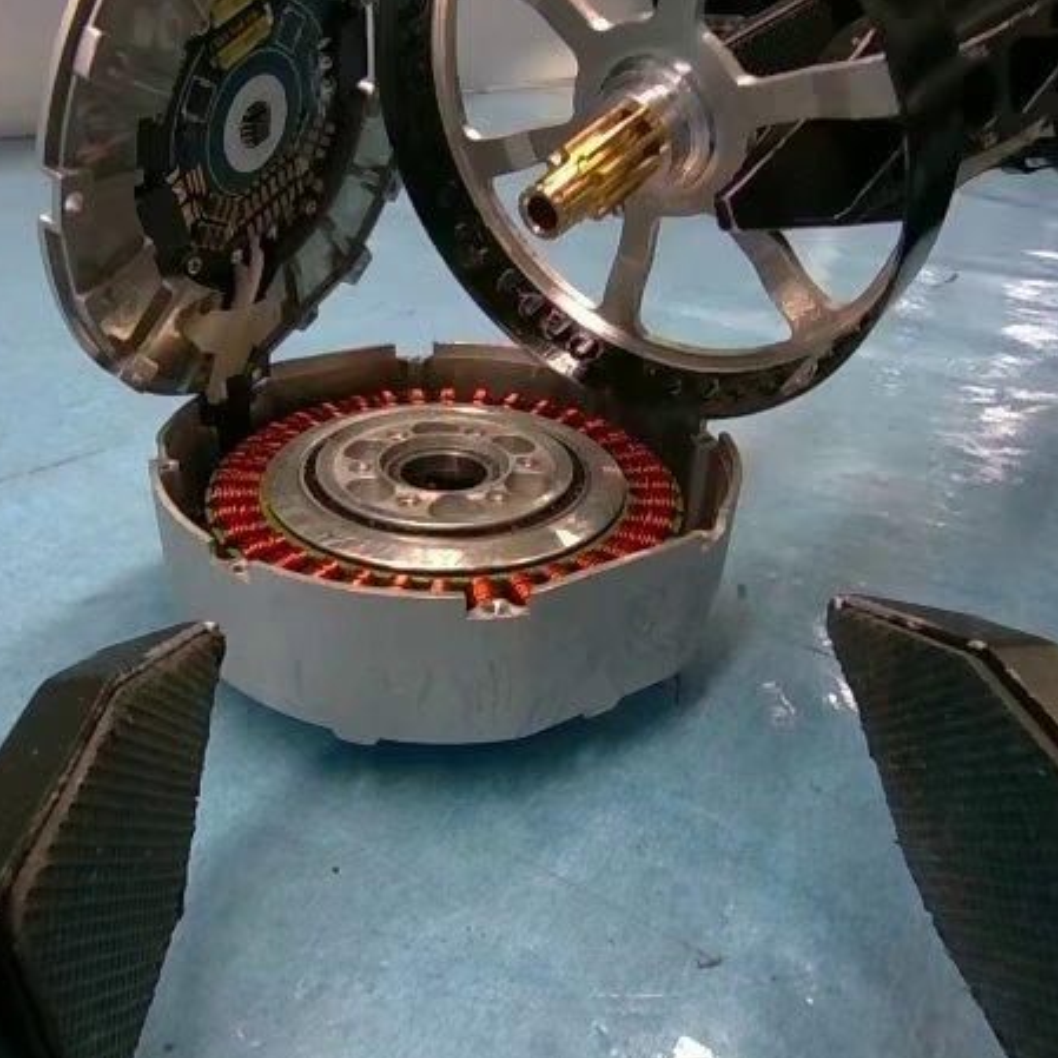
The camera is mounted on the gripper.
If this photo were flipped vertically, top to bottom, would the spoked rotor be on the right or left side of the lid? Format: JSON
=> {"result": "right"}
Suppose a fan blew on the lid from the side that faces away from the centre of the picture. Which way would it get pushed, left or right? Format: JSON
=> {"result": "right"}
